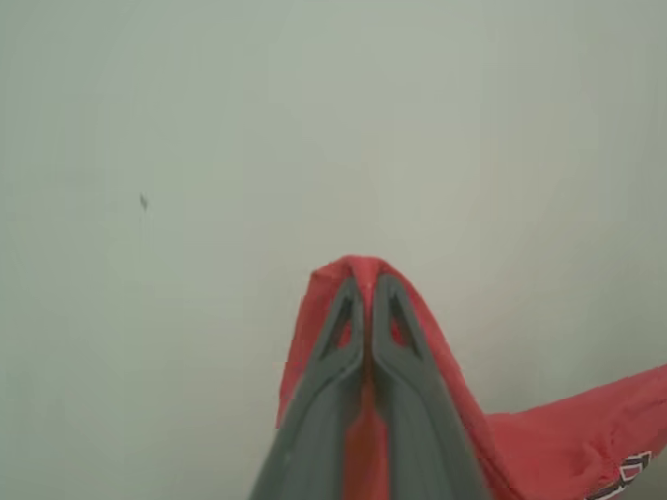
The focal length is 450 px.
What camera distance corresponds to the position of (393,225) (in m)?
0.40

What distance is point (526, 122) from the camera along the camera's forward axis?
448mm

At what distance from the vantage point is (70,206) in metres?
0.29

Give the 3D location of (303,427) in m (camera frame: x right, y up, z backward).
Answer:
(-0.005, -0.028, -0.069)

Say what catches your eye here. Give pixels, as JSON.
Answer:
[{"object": "garment", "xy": [565, 453]}]

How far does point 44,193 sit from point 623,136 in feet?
1.93

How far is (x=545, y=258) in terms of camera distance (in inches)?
20.19

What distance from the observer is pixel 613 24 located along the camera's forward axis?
0.46 m

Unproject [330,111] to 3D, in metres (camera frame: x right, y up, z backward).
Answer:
(-0.002, 0.106, -0.353)

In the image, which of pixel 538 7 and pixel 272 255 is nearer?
pixel 272 255

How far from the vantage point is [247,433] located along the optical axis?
1.252 feet

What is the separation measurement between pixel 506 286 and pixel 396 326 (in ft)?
1.44

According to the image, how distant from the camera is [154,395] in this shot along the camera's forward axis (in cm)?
33.9

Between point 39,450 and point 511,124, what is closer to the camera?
point 39,450

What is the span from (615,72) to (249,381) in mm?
506

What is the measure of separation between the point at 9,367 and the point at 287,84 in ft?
0.87

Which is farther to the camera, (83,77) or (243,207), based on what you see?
(243,207)

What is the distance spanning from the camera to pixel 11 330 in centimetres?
28.9
